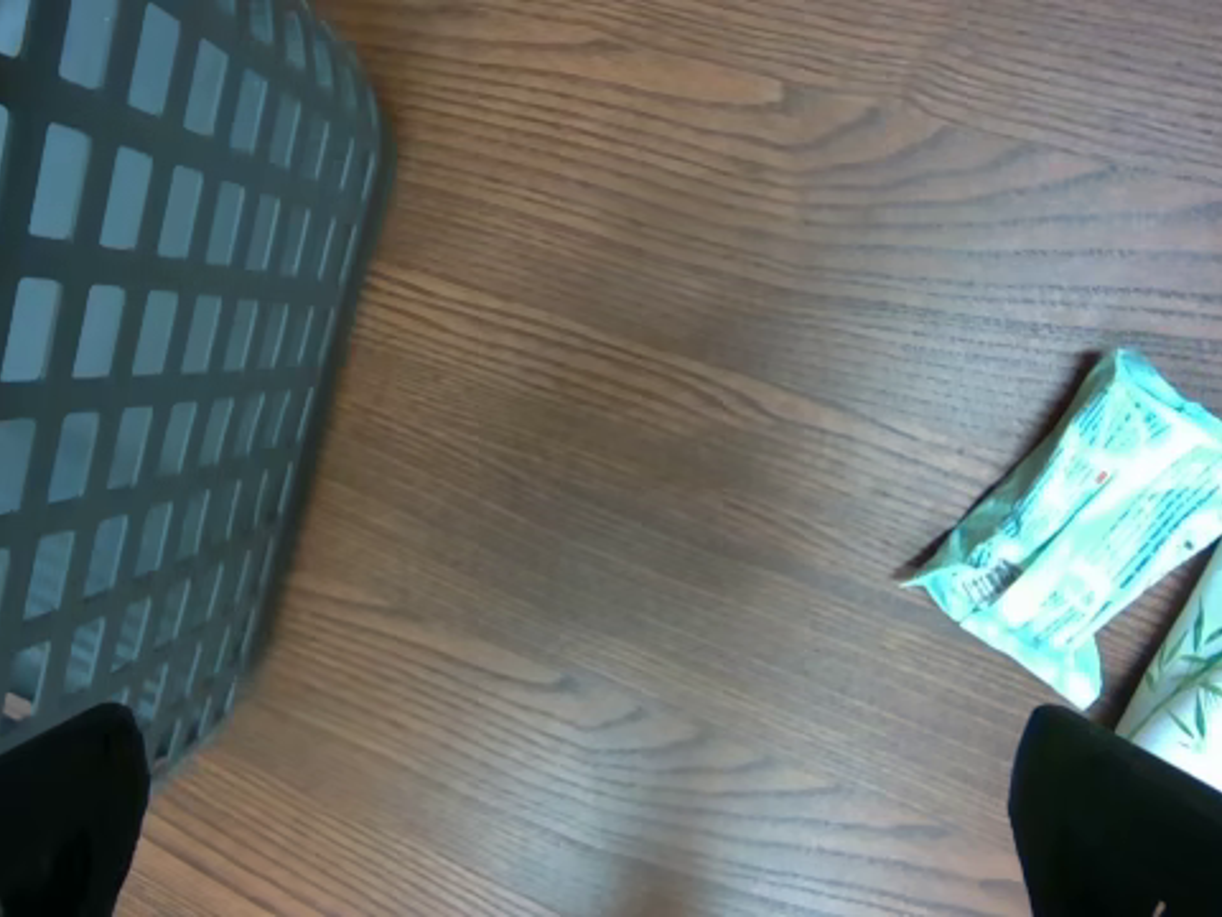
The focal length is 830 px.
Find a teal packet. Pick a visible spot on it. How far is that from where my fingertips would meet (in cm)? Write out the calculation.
Where the fingertips would meet: at (555, 754), depth ≈ 9.5 cm
Teal packet: at (1146, 480), depth ≈ 30.4 cm
Ahead = object depth − fingertip depth = 30.4 − 9.5 = 20.9 cm
Right of the fingertips ≈ 21.7 cm
Down from the fingertips ≈ -2.7 cm
Distance = √(ahead² + right² + down²) = √(20.9² + 21.7² + (-2.7)²) = 30.2 cm
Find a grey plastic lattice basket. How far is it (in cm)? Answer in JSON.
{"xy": [98, 166], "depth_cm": 20.0}
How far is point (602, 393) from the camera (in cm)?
38.1
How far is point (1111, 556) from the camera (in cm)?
30.8
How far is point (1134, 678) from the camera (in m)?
0.336
